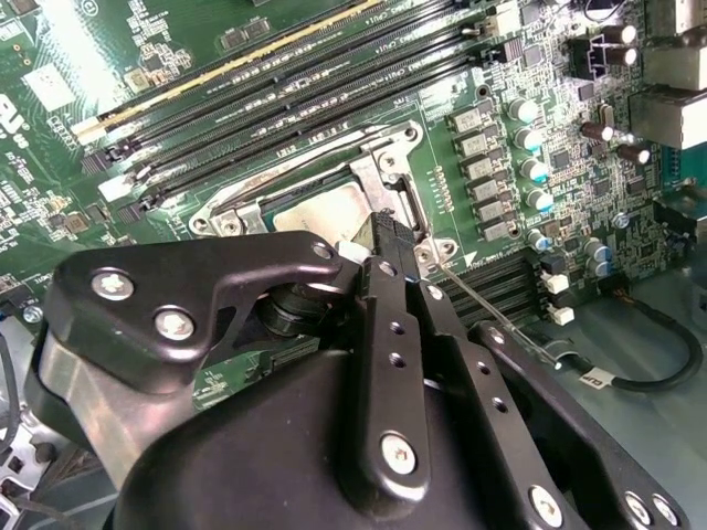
Looking through the camera, the point at x=546, y=192 is about 19.5 cm away.
The straight-line distance between the point at x=586, y=315 and the point at x=546, y=192 is 7.4 cm.
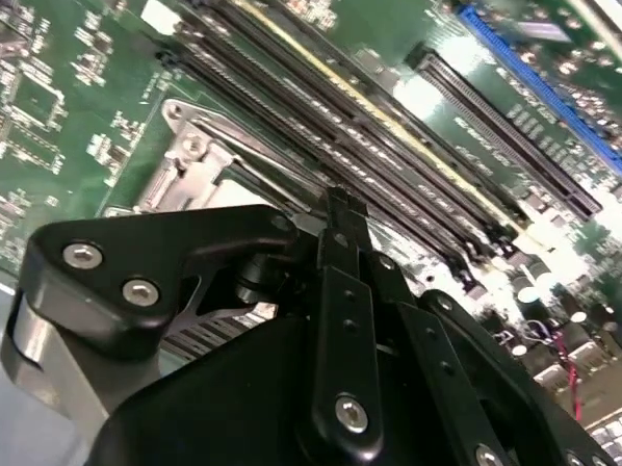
Looking through the camera, the point at x=156, y=132 is about 15.6 cm away.
The straight-line distance between the point at x=156, y=132 and the point at x=548, y=280 is 16.8 cm.
